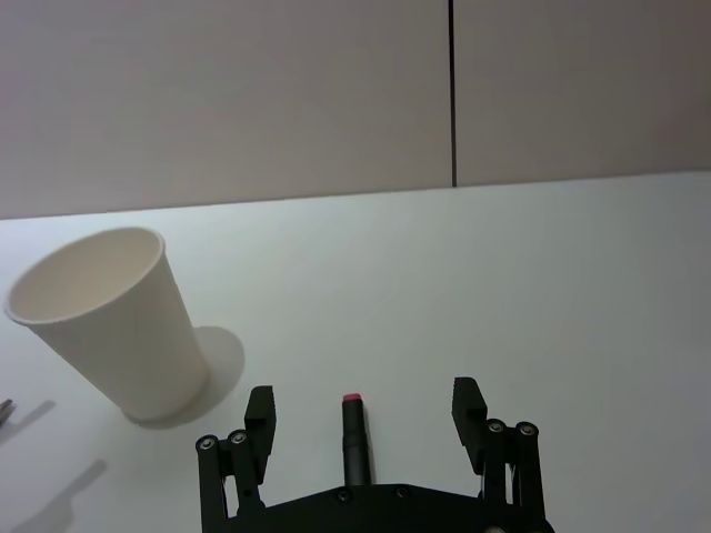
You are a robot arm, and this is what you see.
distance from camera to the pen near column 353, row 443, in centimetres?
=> 25.7
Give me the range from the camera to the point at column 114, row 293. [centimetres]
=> 30.1
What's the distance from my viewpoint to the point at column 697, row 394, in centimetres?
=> 26.4
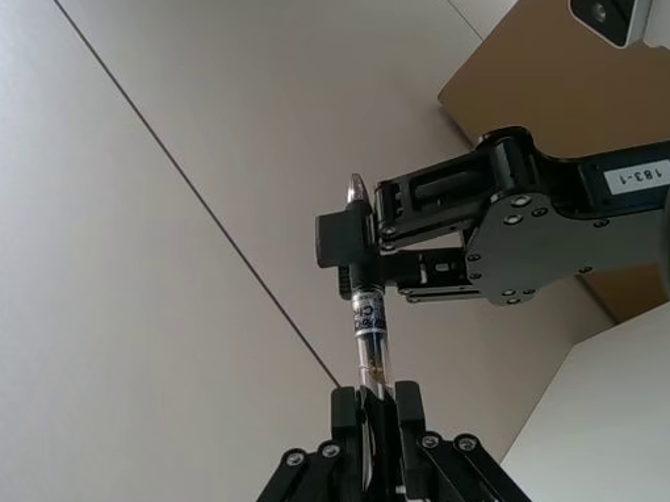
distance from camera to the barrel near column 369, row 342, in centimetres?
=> 18.5
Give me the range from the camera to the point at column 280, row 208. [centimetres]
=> 69.2
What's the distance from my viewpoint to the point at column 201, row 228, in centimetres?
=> 62.1
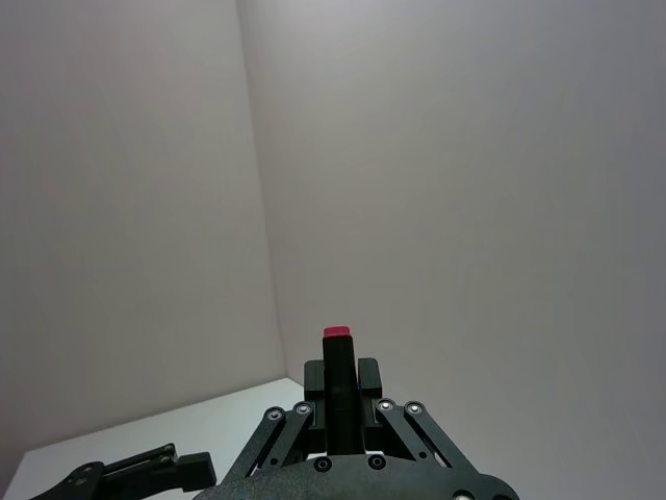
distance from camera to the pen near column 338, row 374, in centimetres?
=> 14.9
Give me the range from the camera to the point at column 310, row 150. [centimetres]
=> 66.8
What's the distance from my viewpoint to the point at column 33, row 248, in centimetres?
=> 68.6
